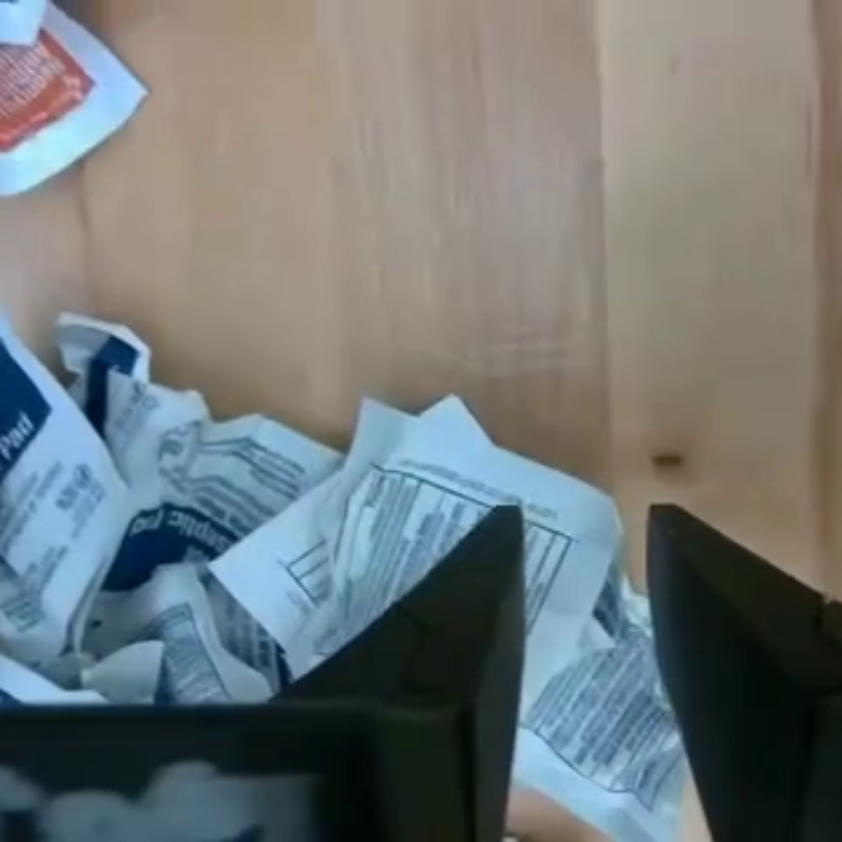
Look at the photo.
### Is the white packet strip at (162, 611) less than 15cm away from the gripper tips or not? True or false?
True

